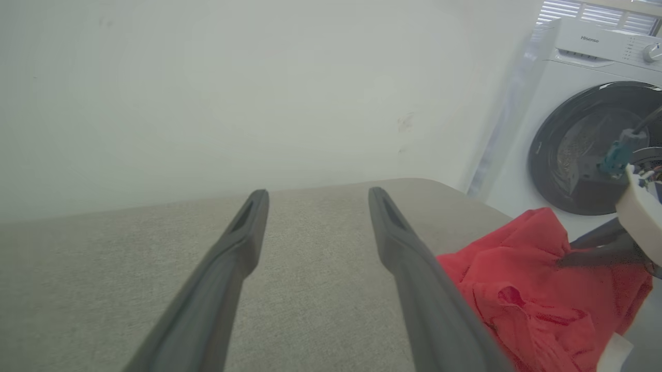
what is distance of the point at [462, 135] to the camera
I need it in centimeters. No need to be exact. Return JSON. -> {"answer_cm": 97}
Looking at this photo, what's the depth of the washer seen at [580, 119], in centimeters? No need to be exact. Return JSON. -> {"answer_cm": 80}
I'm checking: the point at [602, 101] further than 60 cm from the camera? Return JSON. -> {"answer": true}
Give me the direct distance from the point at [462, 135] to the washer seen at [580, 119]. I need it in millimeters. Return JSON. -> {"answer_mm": 356}
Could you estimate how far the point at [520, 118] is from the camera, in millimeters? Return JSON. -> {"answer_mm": 891}
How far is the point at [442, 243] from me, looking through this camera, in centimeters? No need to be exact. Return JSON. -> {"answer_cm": 38}
